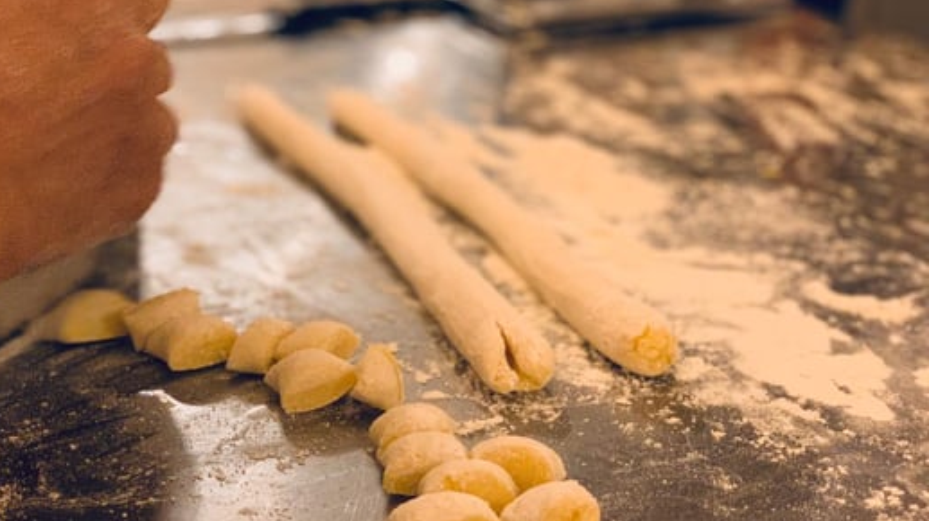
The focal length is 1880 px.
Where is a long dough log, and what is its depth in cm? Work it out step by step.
Location: (520, 238)
Endpoints: (336, 90), (671, 363)
Span in the image = √((671 − 336)² + (363 − 90)²) = 432 px
Actual span ≈ 13.2 cm
Depth = focal length × actual span ÷ span in the image = 1880 × 13.2 ÷ 432 = 57.4 cm
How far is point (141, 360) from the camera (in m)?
0.516
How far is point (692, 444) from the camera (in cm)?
48.2
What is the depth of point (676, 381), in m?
0.513
